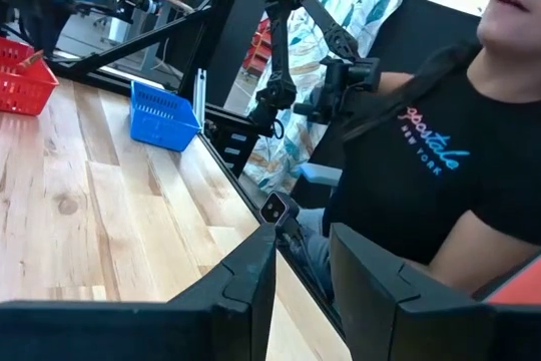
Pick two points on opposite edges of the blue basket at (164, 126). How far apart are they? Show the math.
Actual span ≈ 11.1 cm
Edge pixels: (130, 109), (200, 128)
Apparent span = sqrt((200 - 130)^2 + (128 - 109)^2) = 73 px
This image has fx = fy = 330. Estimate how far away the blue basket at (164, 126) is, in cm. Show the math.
Depth = focal length * actual span / apparent span = 330 * 11.1 / 73 = 50.2 cm
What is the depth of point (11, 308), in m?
0.034
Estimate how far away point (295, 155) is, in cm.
234.0
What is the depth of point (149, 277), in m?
0.309
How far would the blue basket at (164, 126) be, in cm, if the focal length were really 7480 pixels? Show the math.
Depth = focal length * actual span / apparent span = 7480 * 11.1 / 73 = 1137.4 cm
